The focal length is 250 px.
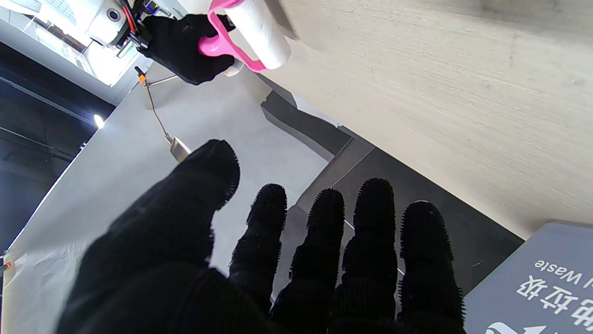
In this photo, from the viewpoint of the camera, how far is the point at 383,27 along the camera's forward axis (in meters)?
0.209

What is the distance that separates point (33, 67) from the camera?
4.604m

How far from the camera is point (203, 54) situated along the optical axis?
0.352 m

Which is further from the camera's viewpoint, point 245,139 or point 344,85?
point 245,139

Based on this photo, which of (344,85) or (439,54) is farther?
(344,85)

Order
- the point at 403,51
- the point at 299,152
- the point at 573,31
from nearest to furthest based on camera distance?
1. the point at 573,31
2. the point at 403,51
3. the point at 299,152

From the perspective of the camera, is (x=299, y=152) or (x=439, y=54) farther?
(x=299, y=152)

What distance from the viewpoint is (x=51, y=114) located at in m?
4.682

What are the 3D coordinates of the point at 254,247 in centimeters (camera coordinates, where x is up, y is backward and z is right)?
(-3.5, -12.1, -1.7)

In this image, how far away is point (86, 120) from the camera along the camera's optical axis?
5067 mm

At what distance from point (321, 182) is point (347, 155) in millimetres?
88

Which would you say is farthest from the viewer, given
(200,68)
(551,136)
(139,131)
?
(139,131)

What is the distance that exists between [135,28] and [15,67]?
6.418 metres

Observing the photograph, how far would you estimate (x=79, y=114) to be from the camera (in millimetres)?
4947

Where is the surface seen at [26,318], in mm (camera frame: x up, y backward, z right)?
(-455, -775, -830)

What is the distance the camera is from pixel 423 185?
49.2cm

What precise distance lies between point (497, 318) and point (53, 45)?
21.337ft

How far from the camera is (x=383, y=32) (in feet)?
0.704

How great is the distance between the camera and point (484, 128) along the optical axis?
0.717ft

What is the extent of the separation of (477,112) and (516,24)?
0.290 feet

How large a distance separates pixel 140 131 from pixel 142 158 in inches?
3.97

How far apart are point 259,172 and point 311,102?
24.4cm

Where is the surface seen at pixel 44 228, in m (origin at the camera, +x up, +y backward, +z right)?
(-0.213, -0.969, -0.955)
